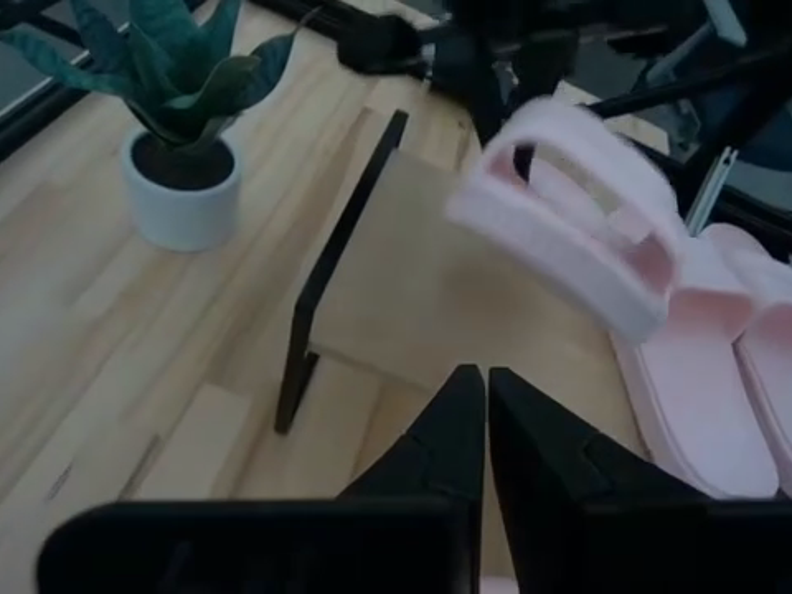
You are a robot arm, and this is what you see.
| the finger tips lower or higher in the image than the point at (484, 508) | higher |
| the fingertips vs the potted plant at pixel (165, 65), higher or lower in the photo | lower |
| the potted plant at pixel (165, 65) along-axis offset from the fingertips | 30.7 cm |
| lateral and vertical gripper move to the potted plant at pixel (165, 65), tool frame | 20.0 cm left, 8.5 cm up |
